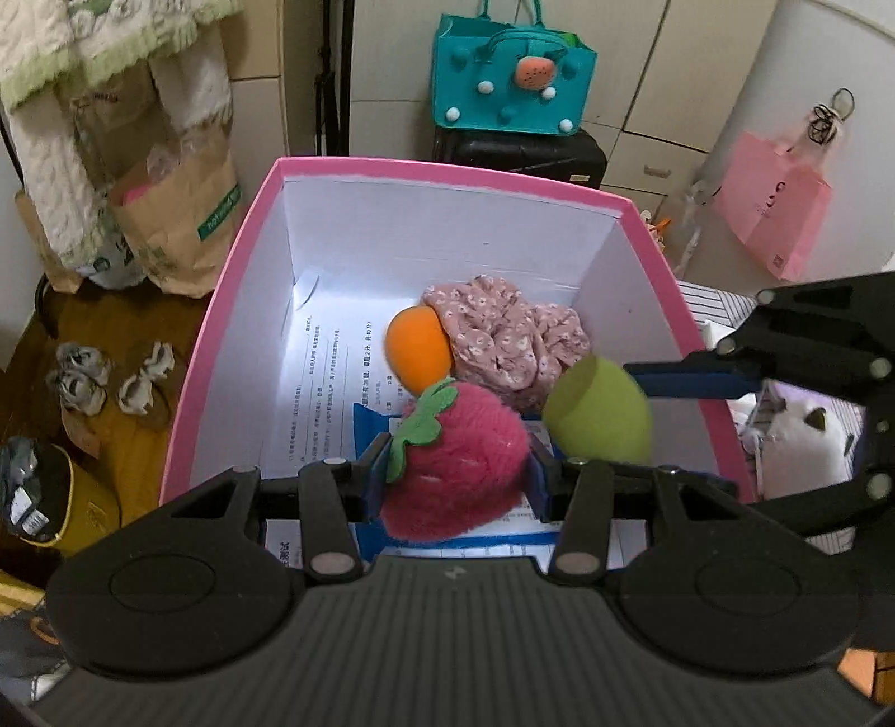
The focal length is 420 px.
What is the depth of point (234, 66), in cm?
74.9
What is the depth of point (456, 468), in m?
0.13
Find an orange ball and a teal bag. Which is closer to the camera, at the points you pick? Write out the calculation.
Orange ball: pixel (418, 347), depth ≈ 22.8 cm
Teal bag: pixel (498, 76), depth ≈ 62.9 cm
Compare the depths: 22.8 < 62.9
Closer to the camera: orange ball
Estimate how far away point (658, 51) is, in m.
0.73
